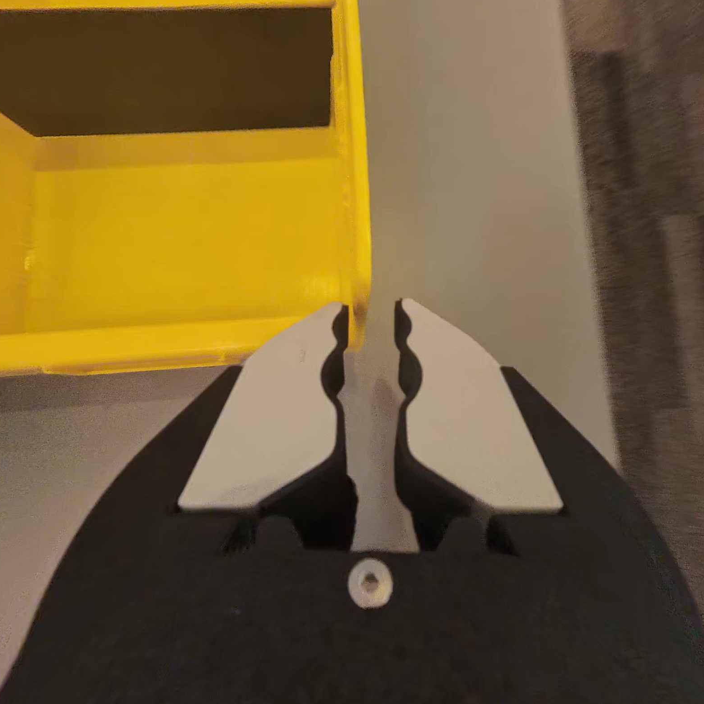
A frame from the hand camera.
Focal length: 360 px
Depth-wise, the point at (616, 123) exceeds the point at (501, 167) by 70.2 centimetres.
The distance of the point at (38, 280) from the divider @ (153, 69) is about 13.5 centimetres.
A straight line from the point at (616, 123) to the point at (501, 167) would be 107.8 centimetres long.
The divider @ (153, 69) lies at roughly 18.1 centimetres from the camera.
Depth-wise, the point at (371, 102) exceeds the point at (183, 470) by 16.1 centimetres.
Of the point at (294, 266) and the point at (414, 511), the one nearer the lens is the point at (414, 511).
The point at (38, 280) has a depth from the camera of 22.0 centimetres.
